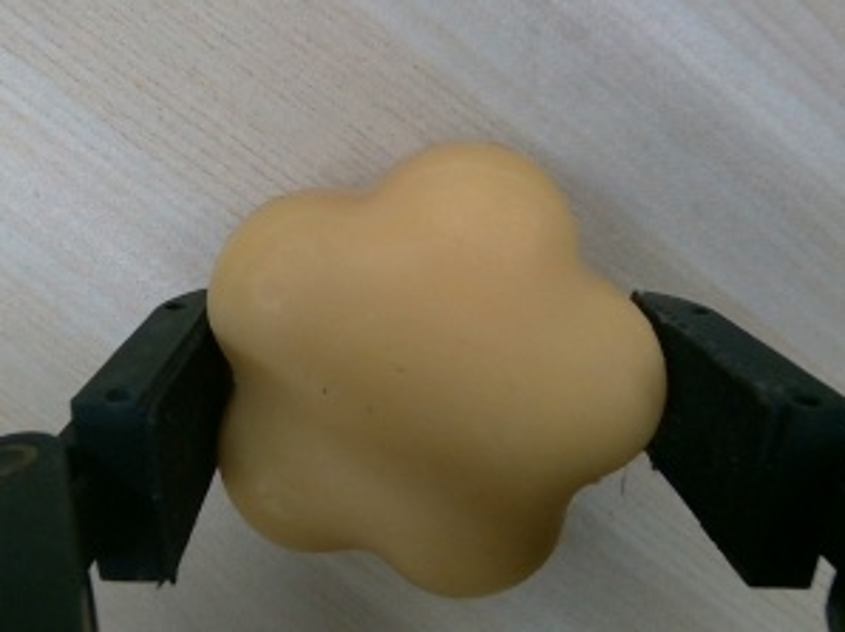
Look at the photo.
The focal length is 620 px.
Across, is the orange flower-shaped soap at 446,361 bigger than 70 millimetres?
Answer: no
